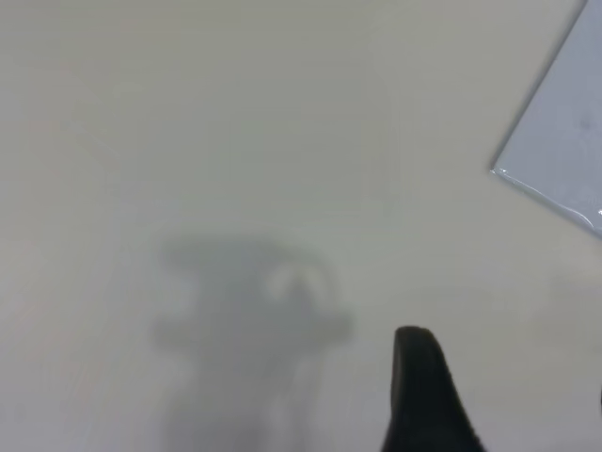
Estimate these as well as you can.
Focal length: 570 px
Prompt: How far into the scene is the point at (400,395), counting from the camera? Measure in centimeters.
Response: about 9.6 cm

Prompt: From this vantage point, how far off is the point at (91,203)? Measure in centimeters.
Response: about 49.5 cm

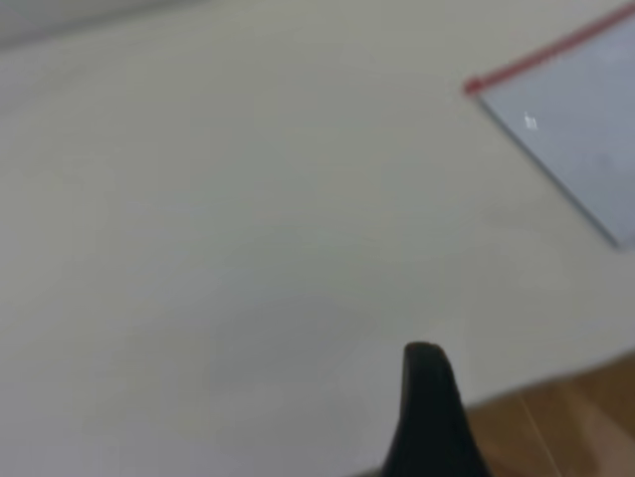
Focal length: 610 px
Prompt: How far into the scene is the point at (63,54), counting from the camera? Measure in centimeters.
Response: about 71.6 cm

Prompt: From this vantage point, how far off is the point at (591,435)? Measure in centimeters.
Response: about 48.9 cm

